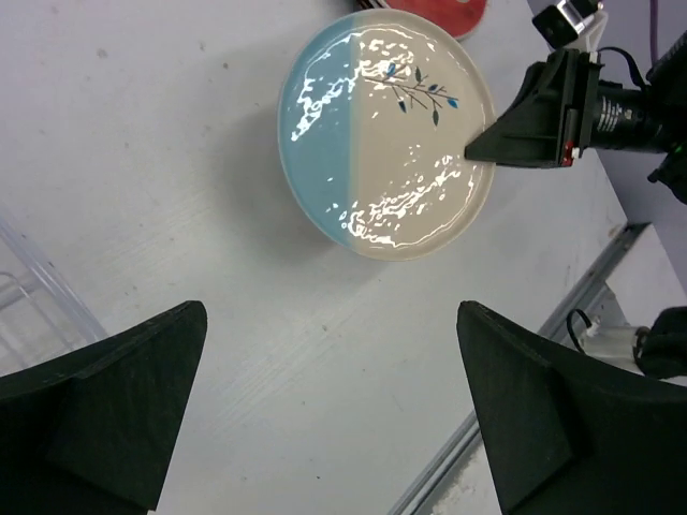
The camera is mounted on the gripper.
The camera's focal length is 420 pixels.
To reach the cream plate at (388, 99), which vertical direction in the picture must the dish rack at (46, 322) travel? up
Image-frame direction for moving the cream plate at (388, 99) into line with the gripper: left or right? left
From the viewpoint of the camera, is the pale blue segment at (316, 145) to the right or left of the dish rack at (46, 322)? right
